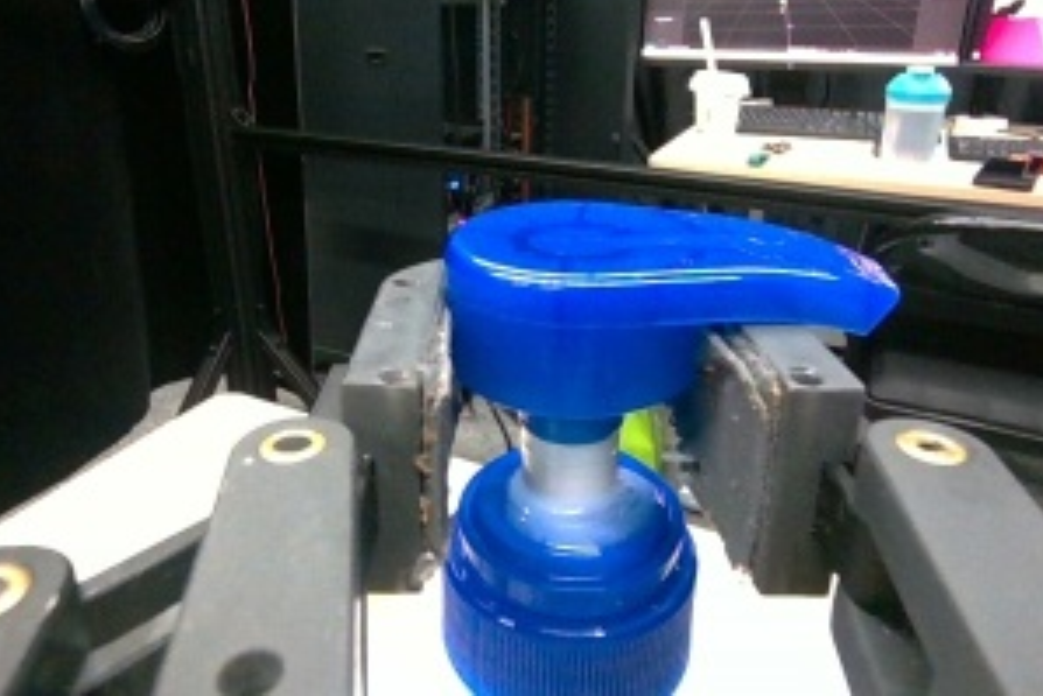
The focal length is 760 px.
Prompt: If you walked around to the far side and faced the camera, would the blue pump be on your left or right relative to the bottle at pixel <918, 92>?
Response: Right.

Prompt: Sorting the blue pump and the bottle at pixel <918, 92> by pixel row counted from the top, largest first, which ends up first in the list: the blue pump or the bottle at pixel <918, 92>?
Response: The blue pump.

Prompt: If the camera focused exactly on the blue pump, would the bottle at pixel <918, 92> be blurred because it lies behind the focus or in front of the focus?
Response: Behind the focus.

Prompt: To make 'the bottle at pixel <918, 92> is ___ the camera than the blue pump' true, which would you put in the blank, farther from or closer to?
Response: Farther from.

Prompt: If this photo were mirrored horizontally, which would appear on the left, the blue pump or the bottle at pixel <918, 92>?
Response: The bottle.

